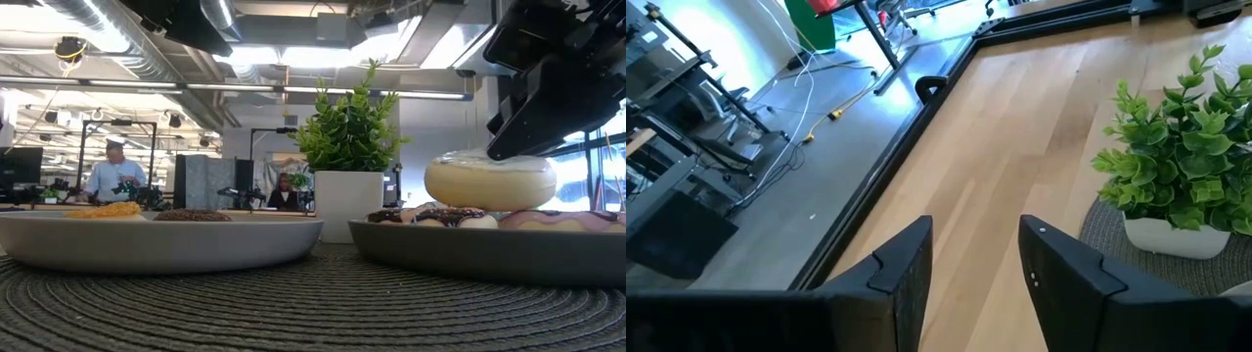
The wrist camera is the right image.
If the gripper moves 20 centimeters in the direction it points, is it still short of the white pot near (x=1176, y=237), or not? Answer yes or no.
no
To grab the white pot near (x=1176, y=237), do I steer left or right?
Right, no doubt.
